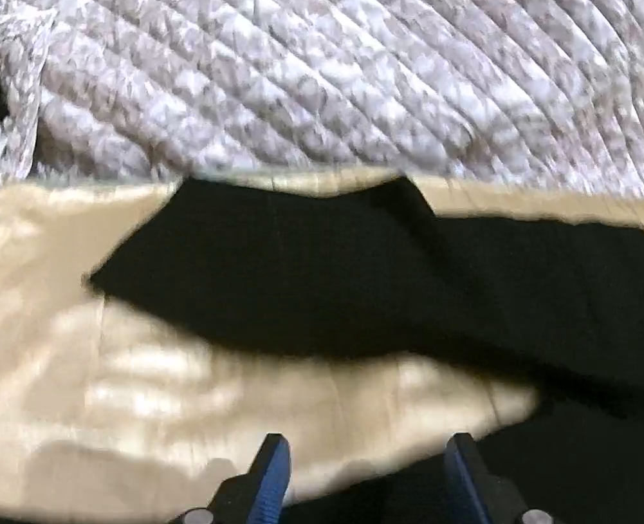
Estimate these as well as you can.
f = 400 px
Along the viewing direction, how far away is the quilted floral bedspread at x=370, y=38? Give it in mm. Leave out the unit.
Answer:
337
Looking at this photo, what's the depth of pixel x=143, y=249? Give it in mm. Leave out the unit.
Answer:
259
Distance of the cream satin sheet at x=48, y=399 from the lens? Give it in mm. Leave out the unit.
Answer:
174
